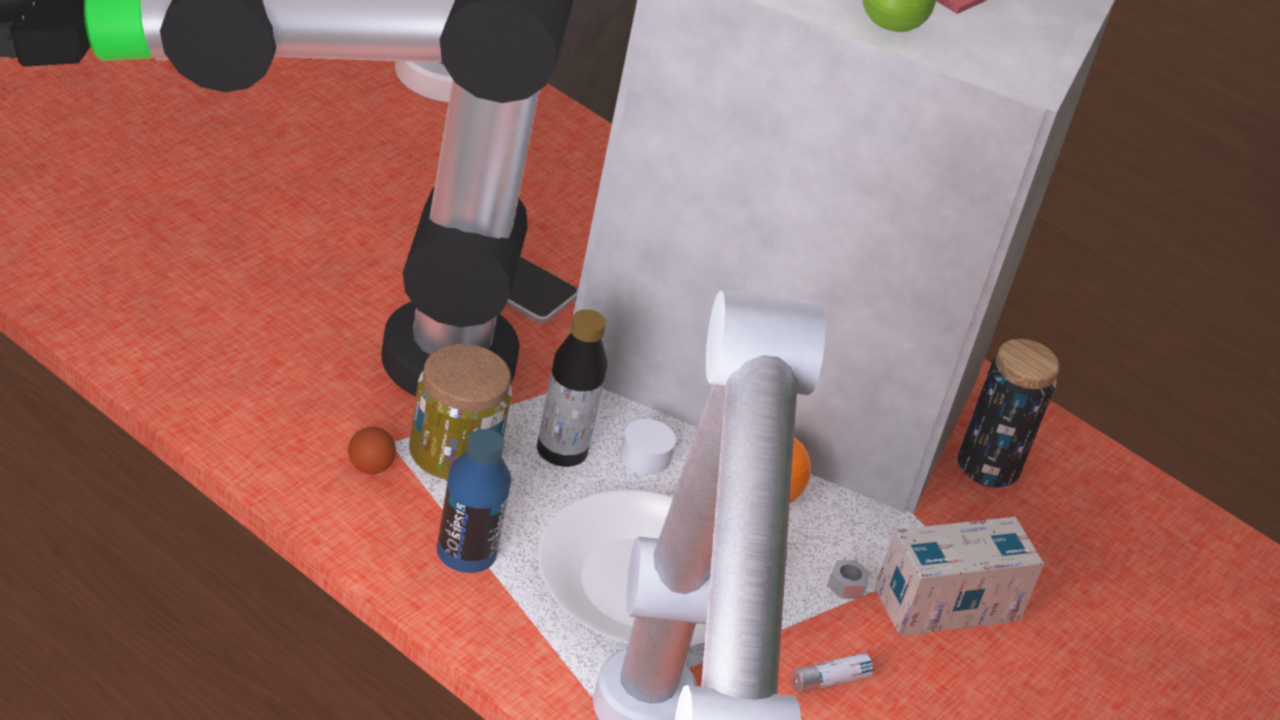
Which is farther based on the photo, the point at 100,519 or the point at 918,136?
the point at 100,519

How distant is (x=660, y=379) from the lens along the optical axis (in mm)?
2090

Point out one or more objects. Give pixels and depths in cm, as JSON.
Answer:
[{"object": "nut", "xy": [846, 585], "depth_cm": 195.2}, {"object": "bottle", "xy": [574, 392], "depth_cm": 197.2}]

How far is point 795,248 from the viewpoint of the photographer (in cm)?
194.6

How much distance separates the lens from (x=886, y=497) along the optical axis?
2.06 meters

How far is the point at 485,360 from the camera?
196.7cm

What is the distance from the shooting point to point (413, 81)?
2443 mm

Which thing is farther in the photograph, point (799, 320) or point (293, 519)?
point (293, 519)

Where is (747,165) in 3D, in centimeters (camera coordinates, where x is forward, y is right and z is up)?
(191.7, 9.4, 17.0)

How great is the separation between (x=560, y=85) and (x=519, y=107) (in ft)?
6.16

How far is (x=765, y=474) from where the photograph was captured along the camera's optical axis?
1412mm

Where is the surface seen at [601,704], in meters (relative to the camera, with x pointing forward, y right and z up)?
(1.791, -0.031, -0.281)

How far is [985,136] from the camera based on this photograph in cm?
181.1

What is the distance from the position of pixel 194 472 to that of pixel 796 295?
0.56 meters

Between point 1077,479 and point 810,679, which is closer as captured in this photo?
point 810,679

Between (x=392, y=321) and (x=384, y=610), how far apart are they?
0.34 metres

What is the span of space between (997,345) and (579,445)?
1.95 m

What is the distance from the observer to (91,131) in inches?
90.30
